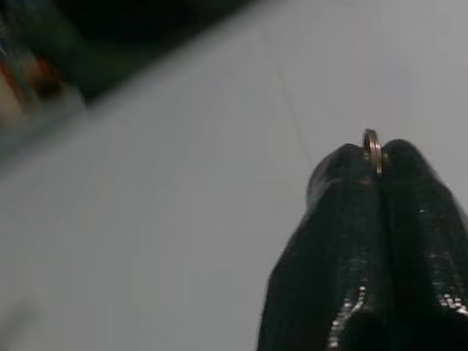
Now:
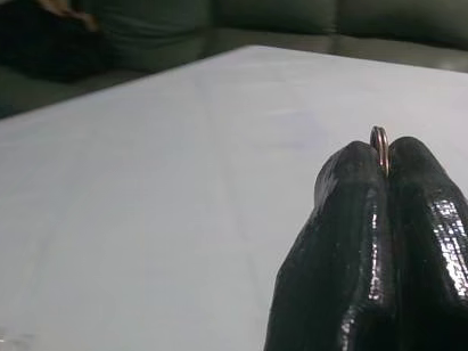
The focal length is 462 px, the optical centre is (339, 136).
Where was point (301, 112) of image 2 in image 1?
[373, 48]
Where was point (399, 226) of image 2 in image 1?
on the gripper
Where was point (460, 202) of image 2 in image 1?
on the gripper
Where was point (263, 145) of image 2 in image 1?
[331, 105]
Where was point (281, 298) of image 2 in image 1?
on the gripper
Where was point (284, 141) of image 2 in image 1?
[355, 96]
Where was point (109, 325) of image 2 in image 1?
out of view
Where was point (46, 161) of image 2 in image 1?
[99, 169]
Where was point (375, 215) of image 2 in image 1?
on the gripper
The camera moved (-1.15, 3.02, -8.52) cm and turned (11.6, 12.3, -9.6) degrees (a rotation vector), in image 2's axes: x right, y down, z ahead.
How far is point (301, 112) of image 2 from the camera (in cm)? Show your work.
In image 1: (373, 48)
Lens distortion: small
With the camera's turn undone = (373, 48) rotated by (-11.6, -12.3, 9.6) degrees = (280, 141)
Parallax in y = 141 - 112 = 29 px
Pixels from centre = 141 - 136 = 5 px
Depth = (focal length * move down - pixels from centre * move ahead) / parallax = (462 * 3.02 - 5 * (-8.52)) / 29 = (1395.24 - (-42.6)) / 29 = 1437.84 / 29 = 49.6 cm
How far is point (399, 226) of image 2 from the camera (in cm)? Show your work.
In image 1: it moves with the camera, so can't triangulate
Estimated depth: about 7.0 cm
